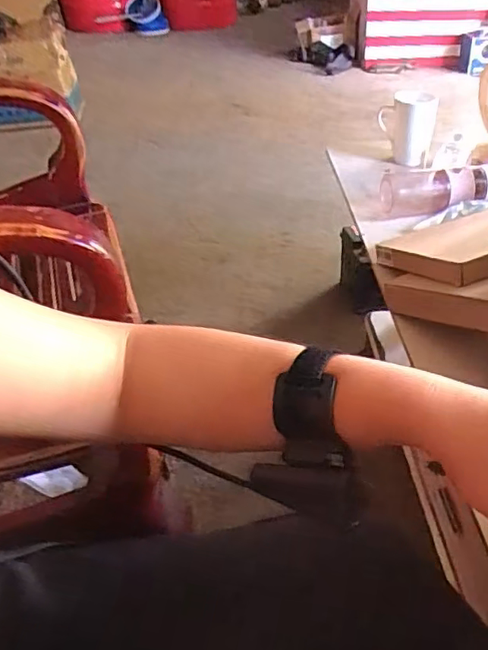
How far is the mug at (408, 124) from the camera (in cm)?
116.2
